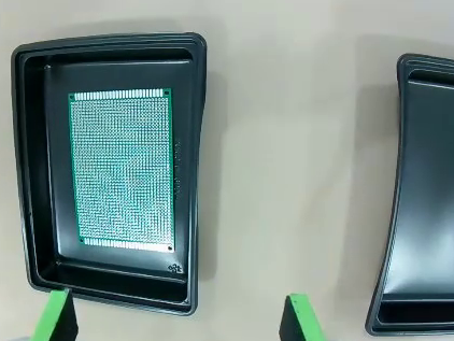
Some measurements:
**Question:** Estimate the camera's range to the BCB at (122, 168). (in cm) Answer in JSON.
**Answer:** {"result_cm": 28.2}

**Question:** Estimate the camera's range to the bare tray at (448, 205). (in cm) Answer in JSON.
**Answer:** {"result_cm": 23.2}

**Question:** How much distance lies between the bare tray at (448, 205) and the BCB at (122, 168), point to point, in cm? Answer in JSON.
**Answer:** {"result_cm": 24.6}

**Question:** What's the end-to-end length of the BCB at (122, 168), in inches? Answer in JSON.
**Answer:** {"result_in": 4.7}

